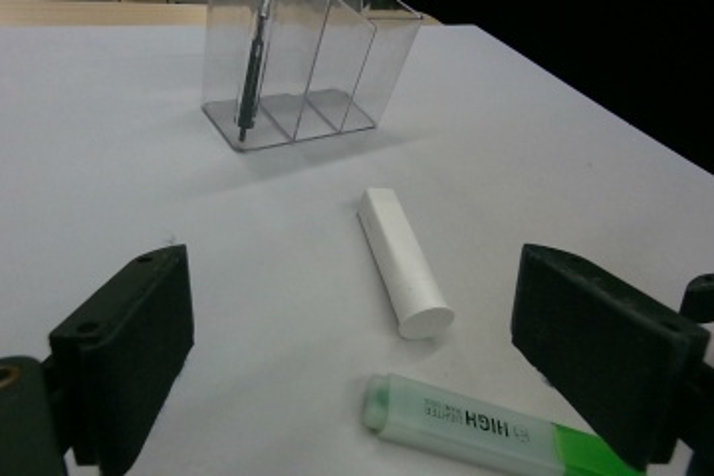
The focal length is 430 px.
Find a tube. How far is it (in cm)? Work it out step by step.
Position in the image: (403, 262)
Endpoints: (379, 271), (424, 255)
Size in pixels = sqrt((424 - 379)^2 + (271 - 255)^2) = 48 px
Physical size ≈ 2.4 cm
Depth = focal length * physical size / size in pixels = 430 * 2.4 / 48 = 21.5 cm
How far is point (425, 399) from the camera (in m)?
0.173
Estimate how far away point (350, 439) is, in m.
0.169
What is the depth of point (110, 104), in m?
0.276
